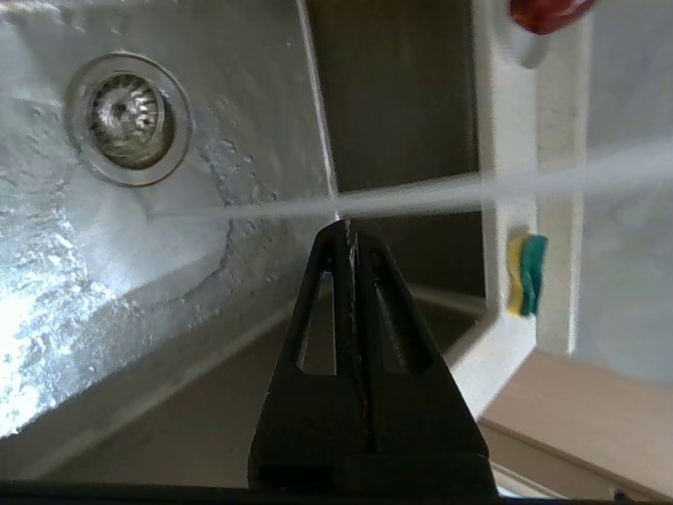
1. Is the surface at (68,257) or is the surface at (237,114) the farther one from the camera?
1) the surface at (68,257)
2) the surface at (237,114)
2
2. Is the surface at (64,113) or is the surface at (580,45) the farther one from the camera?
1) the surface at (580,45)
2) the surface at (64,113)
1
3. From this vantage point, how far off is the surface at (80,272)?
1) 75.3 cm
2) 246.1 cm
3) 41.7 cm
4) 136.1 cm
3
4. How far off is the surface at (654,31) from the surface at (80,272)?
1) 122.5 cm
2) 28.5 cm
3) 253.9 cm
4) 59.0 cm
4
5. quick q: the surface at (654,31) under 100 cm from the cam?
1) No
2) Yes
2
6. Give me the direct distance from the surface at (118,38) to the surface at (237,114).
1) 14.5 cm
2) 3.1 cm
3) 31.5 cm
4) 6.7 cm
1
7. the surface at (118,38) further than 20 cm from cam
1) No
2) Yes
2
